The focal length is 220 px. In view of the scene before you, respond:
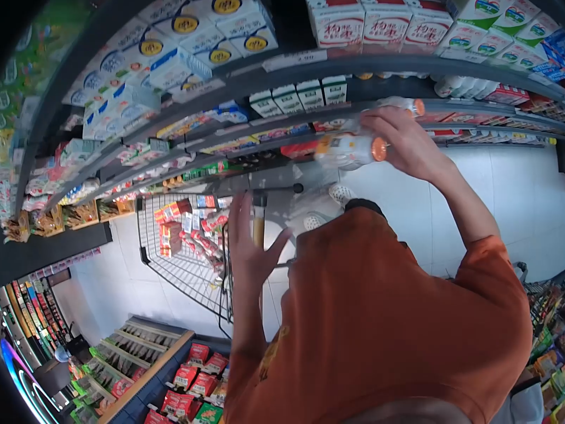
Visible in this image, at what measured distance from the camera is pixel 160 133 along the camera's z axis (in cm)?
60.2

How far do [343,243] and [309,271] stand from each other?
0.09 meters

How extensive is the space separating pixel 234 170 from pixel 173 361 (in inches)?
66.30

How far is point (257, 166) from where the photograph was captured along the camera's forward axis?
132.1 centimetres

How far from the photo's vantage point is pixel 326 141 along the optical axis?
1.003ft

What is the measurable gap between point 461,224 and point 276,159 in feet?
3.74

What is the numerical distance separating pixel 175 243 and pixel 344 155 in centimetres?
110.4

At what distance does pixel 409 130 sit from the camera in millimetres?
248

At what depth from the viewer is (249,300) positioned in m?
0.36

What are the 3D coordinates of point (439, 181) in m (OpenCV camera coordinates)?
(0.231, -0.048, 0.260)

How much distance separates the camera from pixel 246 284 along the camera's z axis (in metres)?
0.35

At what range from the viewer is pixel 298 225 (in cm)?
144.8

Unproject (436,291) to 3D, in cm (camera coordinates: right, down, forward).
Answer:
(19.2, 10.0, 21.1)

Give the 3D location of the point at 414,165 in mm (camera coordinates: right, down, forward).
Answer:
(186, -68, 263)

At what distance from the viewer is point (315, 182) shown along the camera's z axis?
1357 millimetres

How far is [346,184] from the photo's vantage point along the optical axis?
1.32 meters
